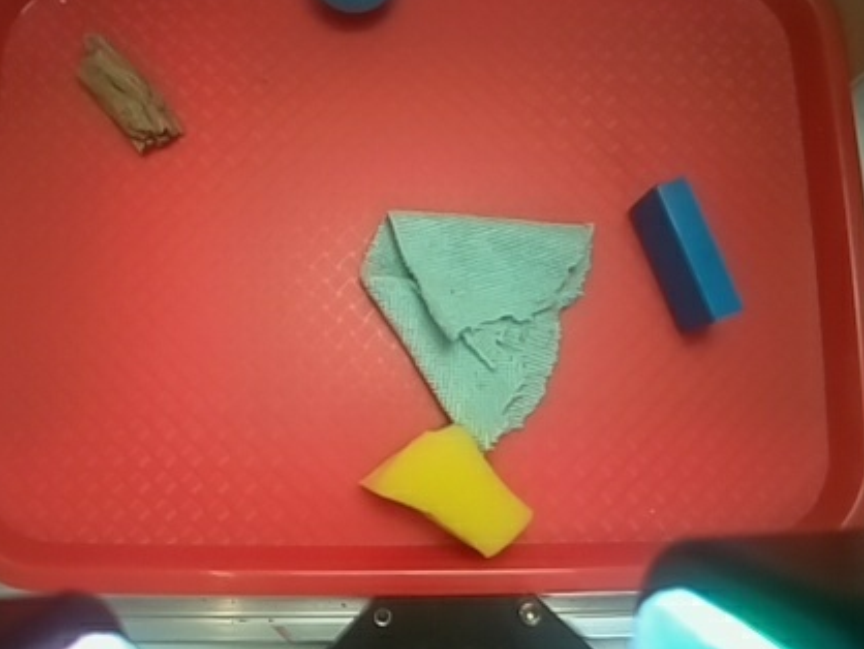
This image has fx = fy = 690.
Determine the physical width of the wood chip located at 129,94.
Answer: about 2.4 cm
What's the camera depth reading for the wood chip located at 129,94?
Answer: about 29.1 cm
Depth estimate for the tray located at 180,352, please.
Answer: about 29.0 cm
